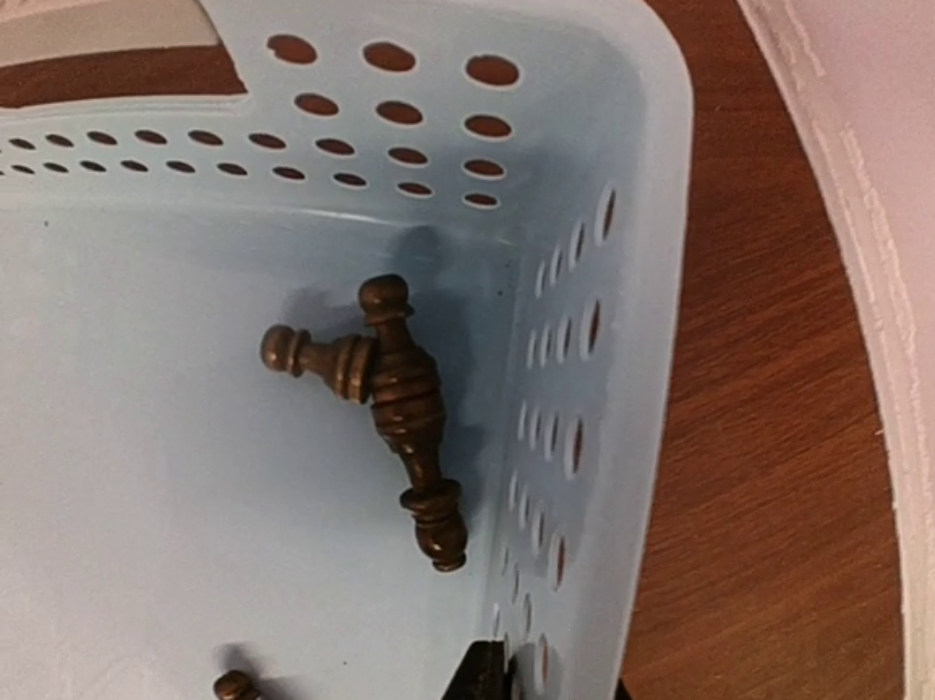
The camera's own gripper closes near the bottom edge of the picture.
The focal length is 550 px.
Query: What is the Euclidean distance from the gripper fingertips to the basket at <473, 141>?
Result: 9.7 centimetres
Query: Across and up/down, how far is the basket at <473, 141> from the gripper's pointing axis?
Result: left: 1.1 centimetres, up: 8.7 centimetres
